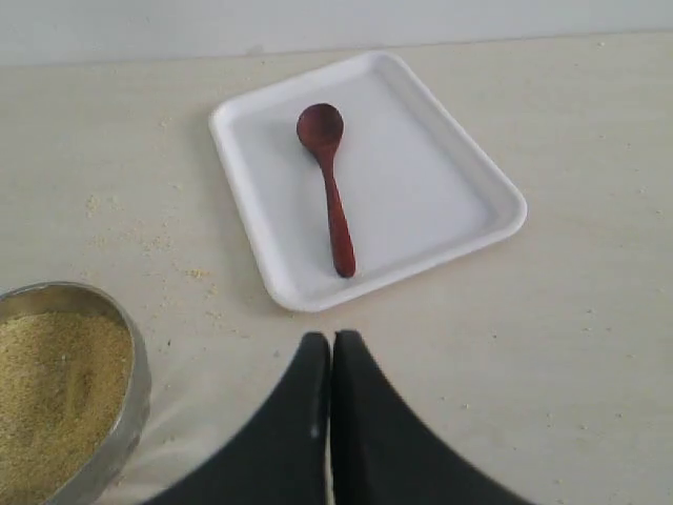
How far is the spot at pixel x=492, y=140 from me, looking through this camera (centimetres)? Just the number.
43.4
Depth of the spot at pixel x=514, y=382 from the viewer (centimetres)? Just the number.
30.4
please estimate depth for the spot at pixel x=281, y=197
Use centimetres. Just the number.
42.3
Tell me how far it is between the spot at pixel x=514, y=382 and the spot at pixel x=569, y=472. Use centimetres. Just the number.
5.2
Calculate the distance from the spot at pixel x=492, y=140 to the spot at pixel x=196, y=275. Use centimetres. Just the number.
26.3
